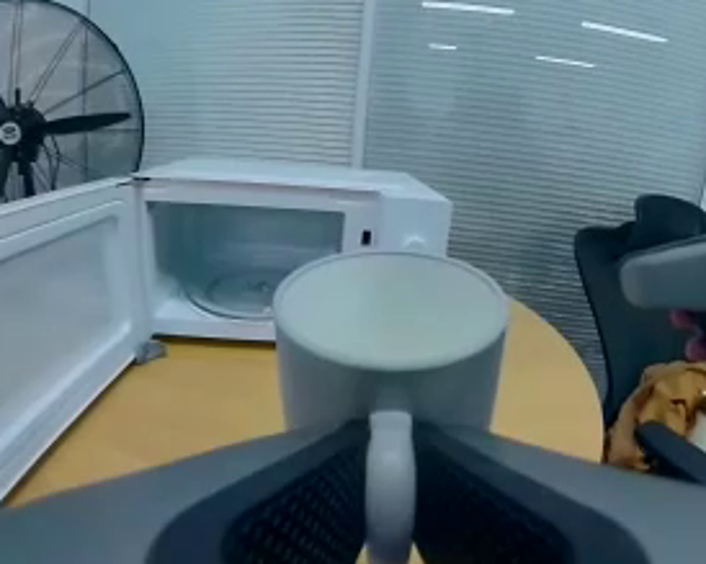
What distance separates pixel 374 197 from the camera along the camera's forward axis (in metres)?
0.511

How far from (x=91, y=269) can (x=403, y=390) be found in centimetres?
45.8

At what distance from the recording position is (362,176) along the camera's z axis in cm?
65.3

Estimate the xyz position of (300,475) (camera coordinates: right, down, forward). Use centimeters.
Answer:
(-1.2, 4.2, 8.2)

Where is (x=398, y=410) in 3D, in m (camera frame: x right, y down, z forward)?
(0.013, 0.038, 0.111)

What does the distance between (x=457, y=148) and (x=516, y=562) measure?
110.8cm

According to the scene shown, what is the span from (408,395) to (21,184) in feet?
4.653

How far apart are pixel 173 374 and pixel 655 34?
4.653ft

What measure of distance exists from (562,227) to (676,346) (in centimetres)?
47.1

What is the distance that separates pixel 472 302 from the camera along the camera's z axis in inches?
4.91

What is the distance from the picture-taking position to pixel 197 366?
54.1 cm

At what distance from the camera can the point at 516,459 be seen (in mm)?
81

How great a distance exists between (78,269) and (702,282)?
1.763 ft

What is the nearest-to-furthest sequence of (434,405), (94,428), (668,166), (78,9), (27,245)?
(434,405), (27,245), (94,428), (668,166), (78,9)

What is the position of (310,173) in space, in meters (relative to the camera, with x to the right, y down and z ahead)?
(-0.072, -0.178, 0.626)

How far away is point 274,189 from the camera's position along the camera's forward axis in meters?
0.503

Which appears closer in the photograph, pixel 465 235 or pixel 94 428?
pixel 94 428

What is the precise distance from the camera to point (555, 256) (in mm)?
1099

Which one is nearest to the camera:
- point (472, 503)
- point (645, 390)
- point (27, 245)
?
point (472, 503)

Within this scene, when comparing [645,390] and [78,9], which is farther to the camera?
[78,9]

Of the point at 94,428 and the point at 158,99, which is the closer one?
the point at 94,428

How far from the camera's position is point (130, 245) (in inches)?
19.30

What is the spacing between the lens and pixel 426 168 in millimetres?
1087
